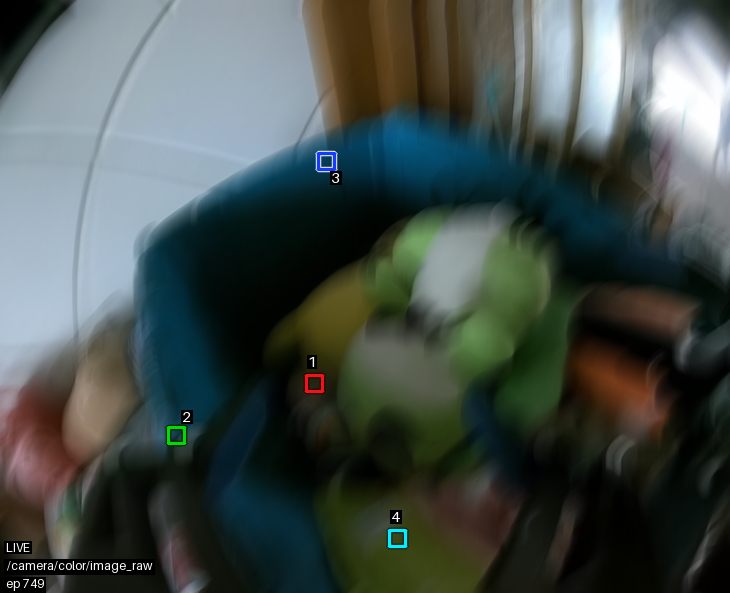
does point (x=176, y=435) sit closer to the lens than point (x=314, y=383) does Yes.
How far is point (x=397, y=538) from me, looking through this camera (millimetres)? Approximately 127 mm.
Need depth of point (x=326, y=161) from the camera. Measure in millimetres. Approximately 344 mm.
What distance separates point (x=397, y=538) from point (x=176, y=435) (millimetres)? Approximately 138 mm.
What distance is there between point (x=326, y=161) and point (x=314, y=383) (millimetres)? Approximately 301 mm.
